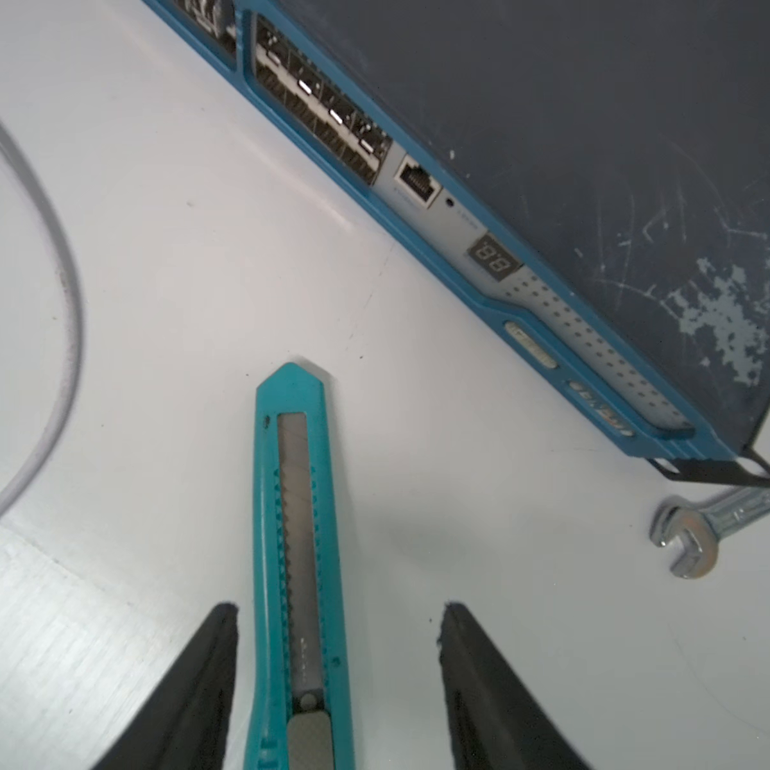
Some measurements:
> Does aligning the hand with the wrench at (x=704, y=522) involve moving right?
Yep.
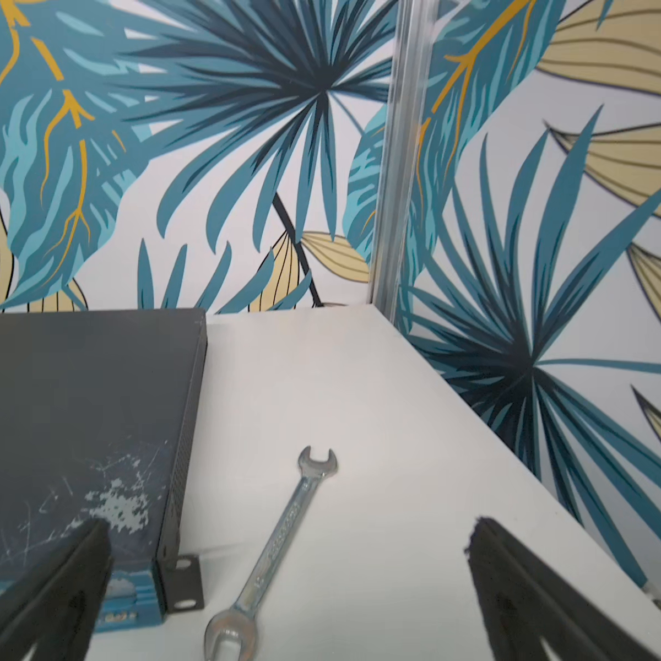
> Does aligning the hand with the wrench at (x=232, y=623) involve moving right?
Nope.
